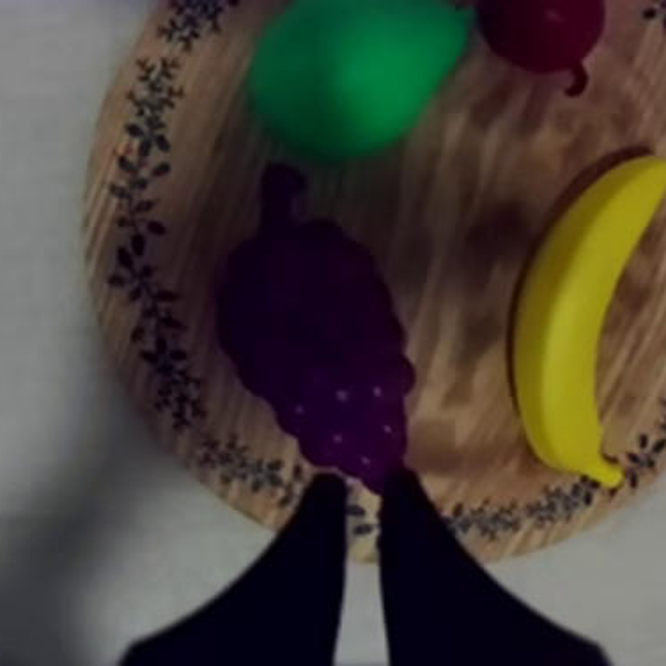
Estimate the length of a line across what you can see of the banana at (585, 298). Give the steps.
Actual size ≈ 12.4 cm
Endpoints: (557, 469), (606, 173)
Size in the image = √((606 - 557)² + (469 - 173)²) = 300 px
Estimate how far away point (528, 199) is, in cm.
27.8
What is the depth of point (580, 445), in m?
0.276
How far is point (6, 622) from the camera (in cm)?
29.3
